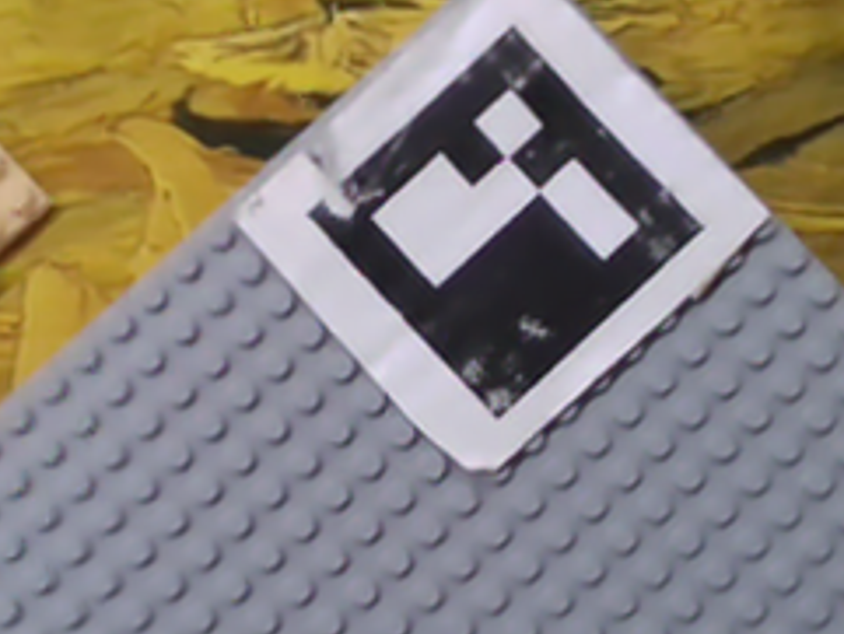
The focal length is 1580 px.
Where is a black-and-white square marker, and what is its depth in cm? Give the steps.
Location: (499, 215)
Edges: (351, 349), (643, 82)
Span in pixels = √((643 − 351)² + (349 − 82)²) = 396 px
Physical span ≈ 7.1 cm
Distance = focal length × physical span ÷ span in pixels = 1580 × 7.1 ÷ 396 = 28.3 cm
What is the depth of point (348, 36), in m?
0.287
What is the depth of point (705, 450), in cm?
28.1
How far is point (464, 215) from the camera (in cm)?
28.4
